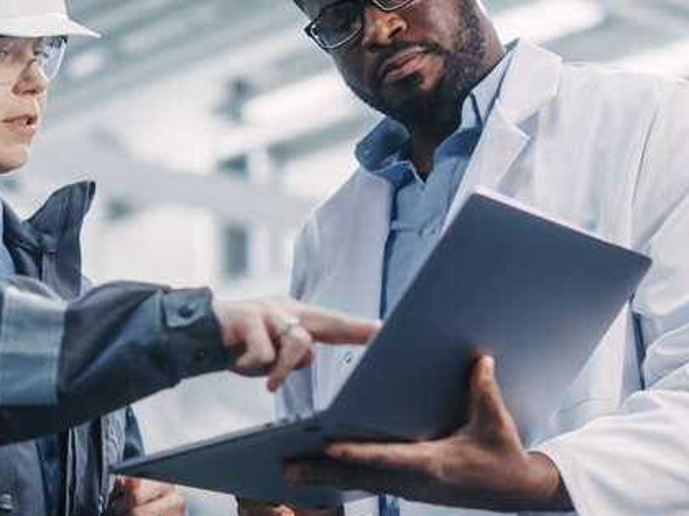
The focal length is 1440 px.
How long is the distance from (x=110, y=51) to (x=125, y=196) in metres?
0.81

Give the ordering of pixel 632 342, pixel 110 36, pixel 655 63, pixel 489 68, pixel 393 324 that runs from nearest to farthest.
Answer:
pixel 393 324 → pixel 632 342 → pixel 489 68 → pixel 110 36 → pixel 655 63

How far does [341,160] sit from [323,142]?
19 centimetres

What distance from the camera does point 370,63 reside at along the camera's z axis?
2.03m

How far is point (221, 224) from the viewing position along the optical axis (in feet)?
34.0

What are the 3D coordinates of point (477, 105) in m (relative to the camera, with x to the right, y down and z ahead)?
(0.18, -0.21, 1.98)

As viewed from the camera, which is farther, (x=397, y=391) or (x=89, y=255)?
(x=89, y=255)

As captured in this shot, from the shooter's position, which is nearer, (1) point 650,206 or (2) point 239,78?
(1) point 650,206

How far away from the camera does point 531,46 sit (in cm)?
202

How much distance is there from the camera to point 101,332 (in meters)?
1.34

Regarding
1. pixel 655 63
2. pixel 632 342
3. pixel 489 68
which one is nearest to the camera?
pixel 632 342

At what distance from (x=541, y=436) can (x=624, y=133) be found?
39 cm

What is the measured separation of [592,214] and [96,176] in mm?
4655

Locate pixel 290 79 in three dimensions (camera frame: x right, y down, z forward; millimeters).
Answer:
(-340, -1115, 8974)

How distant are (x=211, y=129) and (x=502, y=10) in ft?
8.26

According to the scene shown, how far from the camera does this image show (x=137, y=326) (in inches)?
52.7

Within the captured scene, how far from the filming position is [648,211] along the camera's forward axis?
1.76 metres

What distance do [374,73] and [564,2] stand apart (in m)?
5.74

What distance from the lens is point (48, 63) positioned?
182 cm

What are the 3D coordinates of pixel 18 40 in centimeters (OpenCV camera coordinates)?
(-41, -27, 177)

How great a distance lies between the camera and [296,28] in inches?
252

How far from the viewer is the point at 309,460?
4.81 ft

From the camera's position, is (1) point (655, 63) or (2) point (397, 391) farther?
(1) point (655, 63)
